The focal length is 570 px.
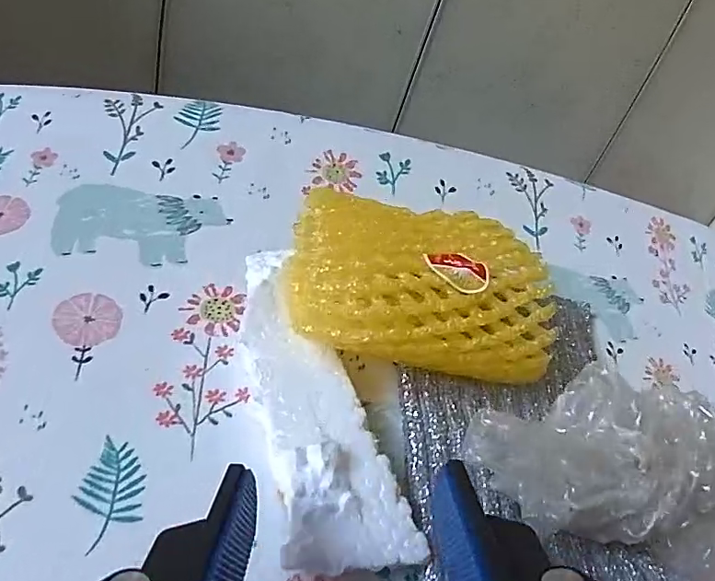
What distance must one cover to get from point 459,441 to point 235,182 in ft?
0.420

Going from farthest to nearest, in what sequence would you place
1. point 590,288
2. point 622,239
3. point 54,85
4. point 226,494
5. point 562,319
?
point 54,85
point 622,239
point 590,288
point 562,319
point 226,494

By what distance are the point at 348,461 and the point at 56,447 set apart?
0.079 meters

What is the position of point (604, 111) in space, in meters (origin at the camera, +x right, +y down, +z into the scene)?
(0.437, -0.324, 0.912)

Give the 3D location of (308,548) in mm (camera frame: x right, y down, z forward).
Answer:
(-12, 63, 129)

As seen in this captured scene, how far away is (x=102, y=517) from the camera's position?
126mm

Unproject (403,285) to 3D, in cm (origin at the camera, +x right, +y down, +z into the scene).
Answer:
(1.2, -0.1, 15.0)

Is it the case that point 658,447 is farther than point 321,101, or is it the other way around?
point 321,101

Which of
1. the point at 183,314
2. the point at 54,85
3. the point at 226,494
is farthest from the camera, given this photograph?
the point at 54,85

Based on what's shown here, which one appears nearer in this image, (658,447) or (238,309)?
(658,447)

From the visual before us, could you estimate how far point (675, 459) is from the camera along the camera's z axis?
13.3 cm

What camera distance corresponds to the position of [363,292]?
0.487ft

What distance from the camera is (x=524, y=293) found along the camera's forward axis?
164 millimetres

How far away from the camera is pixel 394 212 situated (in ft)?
0.542

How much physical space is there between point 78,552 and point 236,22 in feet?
2.637

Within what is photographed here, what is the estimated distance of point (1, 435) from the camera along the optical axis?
0.426 feet

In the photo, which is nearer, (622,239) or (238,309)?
(238,309)

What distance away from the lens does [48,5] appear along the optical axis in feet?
2.264

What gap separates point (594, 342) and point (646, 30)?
0.825 m

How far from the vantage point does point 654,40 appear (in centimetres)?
79.5

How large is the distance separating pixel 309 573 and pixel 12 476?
83 mm

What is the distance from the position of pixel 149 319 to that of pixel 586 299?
175 millimetres

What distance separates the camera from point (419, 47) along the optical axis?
82.1cm
